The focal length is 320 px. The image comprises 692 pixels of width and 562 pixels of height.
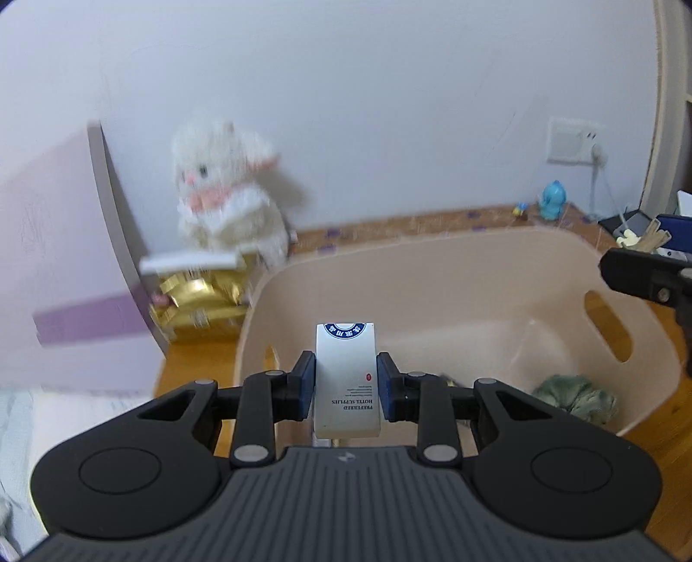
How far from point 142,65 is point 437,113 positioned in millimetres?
478

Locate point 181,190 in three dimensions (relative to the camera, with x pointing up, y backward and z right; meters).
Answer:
(0.123, -0.380, -0.221)

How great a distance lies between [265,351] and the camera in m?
0.233

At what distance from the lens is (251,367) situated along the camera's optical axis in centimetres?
19.9

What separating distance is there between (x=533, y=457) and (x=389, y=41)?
0.508 m

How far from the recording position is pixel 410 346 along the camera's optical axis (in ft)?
1.064

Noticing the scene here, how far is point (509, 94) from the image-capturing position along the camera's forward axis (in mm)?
432

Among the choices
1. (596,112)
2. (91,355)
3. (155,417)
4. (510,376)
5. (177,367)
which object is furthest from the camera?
(91,355)

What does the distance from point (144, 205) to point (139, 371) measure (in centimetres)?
33.8

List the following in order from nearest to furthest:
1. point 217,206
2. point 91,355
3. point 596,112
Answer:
point 217,206 → point 596,112 → point 91,355

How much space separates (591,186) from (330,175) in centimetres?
57.9

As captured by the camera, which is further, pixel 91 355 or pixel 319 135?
pixel 91 355

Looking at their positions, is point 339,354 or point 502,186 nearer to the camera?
point 339,354

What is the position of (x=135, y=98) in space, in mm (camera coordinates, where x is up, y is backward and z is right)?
(292, -368, -335)

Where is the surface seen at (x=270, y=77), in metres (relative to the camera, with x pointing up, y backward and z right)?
(0.300, -0.394, -0.111)

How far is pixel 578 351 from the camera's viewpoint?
257 millimetres

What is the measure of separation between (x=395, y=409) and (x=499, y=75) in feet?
1.797

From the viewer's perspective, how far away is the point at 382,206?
546mm

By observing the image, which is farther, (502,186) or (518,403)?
(502,186)

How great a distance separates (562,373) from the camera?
0.265 meters

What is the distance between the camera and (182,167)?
1.183 feet

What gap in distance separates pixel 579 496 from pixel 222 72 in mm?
536

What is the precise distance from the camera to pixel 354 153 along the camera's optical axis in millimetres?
483
